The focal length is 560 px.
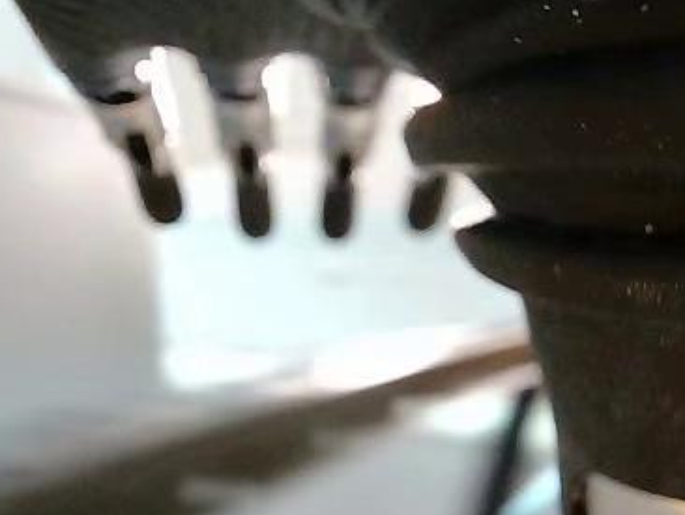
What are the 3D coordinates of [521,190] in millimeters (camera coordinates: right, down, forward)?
(16, -6, 57)

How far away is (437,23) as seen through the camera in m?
0.054

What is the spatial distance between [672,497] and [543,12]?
0.151ft

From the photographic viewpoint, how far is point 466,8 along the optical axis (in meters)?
0.052

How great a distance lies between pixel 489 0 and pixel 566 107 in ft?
0.035

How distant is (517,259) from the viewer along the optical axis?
57 mm

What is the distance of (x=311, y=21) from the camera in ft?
0.234

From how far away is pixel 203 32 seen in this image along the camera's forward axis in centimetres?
7.3

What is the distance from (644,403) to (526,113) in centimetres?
2.9

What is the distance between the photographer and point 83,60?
0.077 meters

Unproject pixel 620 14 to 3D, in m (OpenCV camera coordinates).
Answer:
(0.019, -0.017, 0.046)

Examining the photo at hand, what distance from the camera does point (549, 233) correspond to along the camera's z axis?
0.056 metres

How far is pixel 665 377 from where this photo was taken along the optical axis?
0.054 metres

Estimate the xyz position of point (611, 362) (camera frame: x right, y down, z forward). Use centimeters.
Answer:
(2.5, 1.0, 5.6)

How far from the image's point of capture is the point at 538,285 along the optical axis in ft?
0.181
